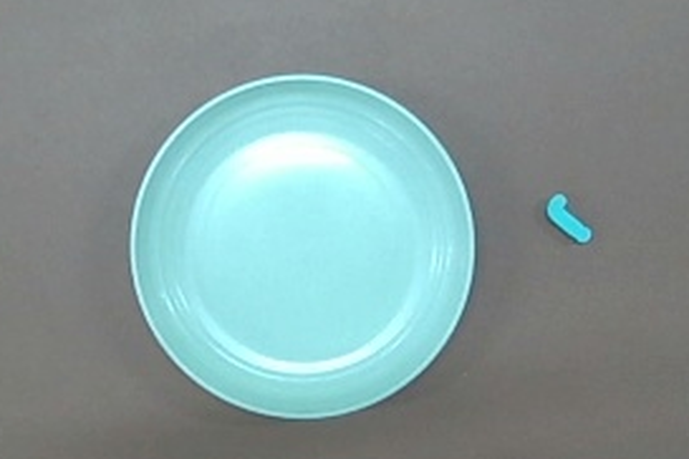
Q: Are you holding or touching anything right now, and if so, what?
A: Nothing that can be seen.
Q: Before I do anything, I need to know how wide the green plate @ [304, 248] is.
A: That'd be about 19.8 cm.
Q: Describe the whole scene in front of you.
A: A round, shiny, pale turquoise plate sits on a plain grey-brown surface, with nothing on it. To its right lies a small, bright blue-turquoise piece shaped like a hook or a letter J. Nothing else is in view.
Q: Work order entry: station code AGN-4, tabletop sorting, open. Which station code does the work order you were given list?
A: AGN-4
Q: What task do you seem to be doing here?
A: Unclear; perhaps putting the small piece on the plate.
